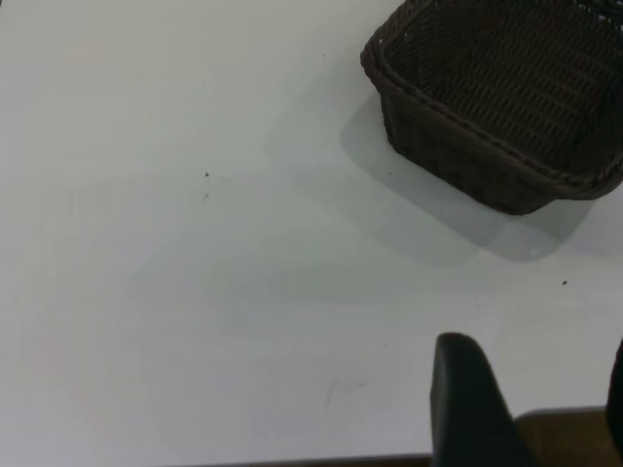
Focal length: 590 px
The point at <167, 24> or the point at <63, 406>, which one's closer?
the point at <63, 406>
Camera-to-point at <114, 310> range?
roughly 45.0 cm
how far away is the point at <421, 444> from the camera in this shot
roughly 40.7 cm
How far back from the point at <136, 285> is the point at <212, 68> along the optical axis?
roughly 9.1 cm
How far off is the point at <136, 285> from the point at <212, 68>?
roughly 21.8 cm
